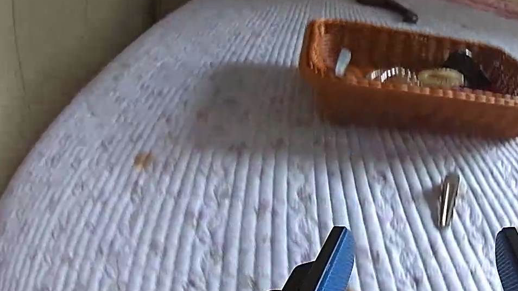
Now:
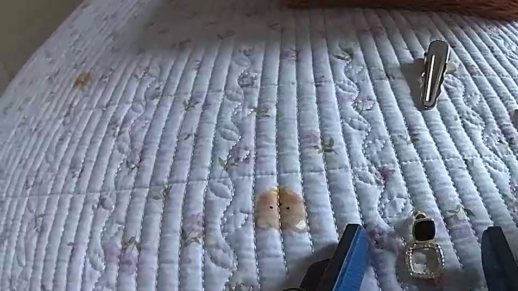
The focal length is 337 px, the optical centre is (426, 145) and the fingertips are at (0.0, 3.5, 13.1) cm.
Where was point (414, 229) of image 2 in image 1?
out of view
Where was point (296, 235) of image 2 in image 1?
out of view
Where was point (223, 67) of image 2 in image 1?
[282, 178]
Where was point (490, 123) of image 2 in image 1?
[488, 240]
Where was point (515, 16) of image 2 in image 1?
[512, 135]
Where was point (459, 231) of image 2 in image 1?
out of view
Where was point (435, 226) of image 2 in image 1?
out of view
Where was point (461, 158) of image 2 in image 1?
[468, 268]
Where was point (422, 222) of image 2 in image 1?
out of view
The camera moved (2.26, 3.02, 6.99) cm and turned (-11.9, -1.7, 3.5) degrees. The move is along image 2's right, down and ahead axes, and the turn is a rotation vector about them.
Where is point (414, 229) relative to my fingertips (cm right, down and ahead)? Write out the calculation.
Match in image 1: out of view, so can't triangulate
Depth by eye ≈ 12.7 cm
Right of the camera = (x - centre x) * depth / focal length = (414 - 426) * 12.7 / 337 = -0.5 cm
Down from the camera = (y - centre y) * depth / focal length = (229 - 145) * 12.7 / 337 = 3.2 cm
Offset = (right, down, depth) - fingertips = (-0.5, 3.2, 12.7) - (0.0, 3.5, 13.1) = (-0.5, -0.3, -0.4) cm
Between the fingers? yes
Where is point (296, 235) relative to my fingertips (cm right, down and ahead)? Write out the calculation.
Match in image 1: out of view, so can't triangulate
Depth by eye ≈ 11.9 cm
Right of the camera ≈ -5.0 cm
Down from the camera ≈ 3.5 cm
Offset = (right, down, depth) - fingertips = (-5.0, 3.5, 11.9) - (0.0, 3.5, 13.1) = (-5.0, 0.0, -1.2) cm
Between the fingers? no
